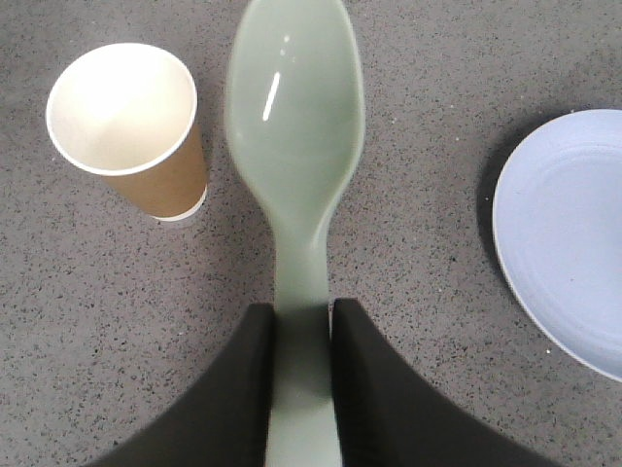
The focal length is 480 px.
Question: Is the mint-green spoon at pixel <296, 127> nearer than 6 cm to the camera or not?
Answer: no

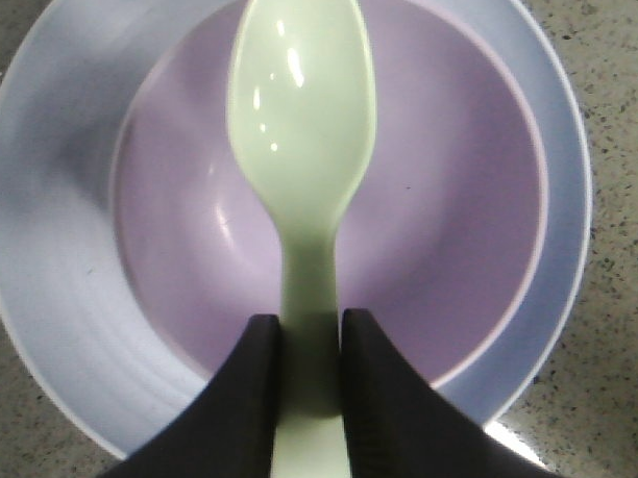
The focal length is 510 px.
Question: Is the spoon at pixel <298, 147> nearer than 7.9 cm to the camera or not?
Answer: no

